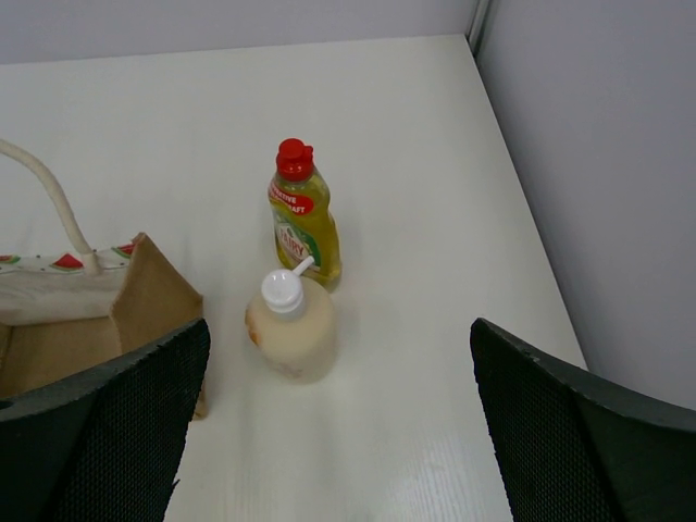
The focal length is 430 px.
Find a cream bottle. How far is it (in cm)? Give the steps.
Location: (290, 315)
Edges: (253, 343), (334, 309)
Apparent span = sqrt((334 - 253)^2 + (343 - 309)^2) = 88 px
Physical span: about 7.3 cm
Depth = focal length * physical span / apparent span = 430 * 7.3 / 88 = 35.7 cm
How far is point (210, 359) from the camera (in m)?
0.459
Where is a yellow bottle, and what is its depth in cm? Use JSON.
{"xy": [298, 190], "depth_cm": 35.0}
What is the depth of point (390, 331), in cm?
47.6
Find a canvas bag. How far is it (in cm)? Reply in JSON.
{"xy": [78, 310], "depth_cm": 43.9}
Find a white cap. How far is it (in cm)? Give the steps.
Location: (281, 287)
Edges: (263, 281), (301, 288)
Apparent span = sqrt((301 - 263)^2 + (288 - 281)^2) = 39 px
Physical span: about 2.9 cm
Depth = focal length * physical span / apparent span = 430 * 2.9 / 39 = 32.0 cm
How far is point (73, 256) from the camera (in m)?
0.349
